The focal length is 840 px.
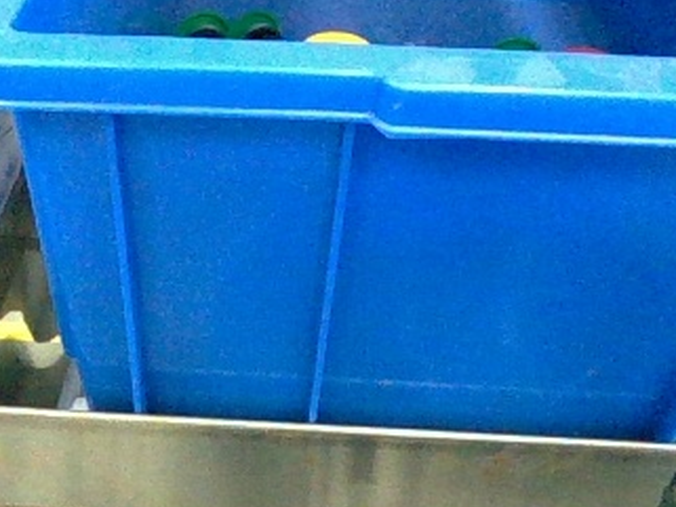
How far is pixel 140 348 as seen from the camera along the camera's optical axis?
28.2 centimetres

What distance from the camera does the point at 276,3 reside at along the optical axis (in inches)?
24.83

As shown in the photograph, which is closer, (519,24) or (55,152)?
(55,152)

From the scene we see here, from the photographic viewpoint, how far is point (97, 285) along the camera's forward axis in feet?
0.876

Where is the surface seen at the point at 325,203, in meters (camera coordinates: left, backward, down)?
(0.004, -0.246, -0.014)

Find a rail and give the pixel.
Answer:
(300, 472)

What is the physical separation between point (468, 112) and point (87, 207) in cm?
11.2

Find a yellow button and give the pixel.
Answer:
(338, 36)

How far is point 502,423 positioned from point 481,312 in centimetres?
6.1

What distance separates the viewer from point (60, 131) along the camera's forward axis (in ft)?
0.739

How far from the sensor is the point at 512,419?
0.317 m

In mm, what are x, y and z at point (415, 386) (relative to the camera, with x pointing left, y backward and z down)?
(-27, -302, 47)

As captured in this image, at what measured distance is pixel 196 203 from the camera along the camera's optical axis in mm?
245

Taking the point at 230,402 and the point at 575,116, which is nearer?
the point at 575,116

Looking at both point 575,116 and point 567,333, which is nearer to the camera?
point 575,116

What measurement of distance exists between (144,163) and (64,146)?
23 mm

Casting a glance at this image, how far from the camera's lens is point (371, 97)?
0.707 ft

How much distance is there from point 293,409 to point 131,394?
0.196 feet

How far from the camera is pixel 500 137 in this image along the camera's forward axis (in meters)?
0.217
